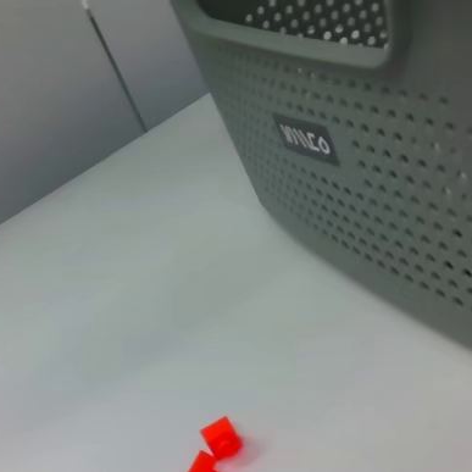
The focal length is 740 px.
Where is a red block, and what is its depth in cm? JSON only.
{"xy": [220, 436], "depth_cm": 36.6}
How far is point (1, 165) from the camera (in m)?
0.846
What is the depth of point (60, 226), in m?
0.684
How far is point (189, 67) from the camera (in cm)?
85.6
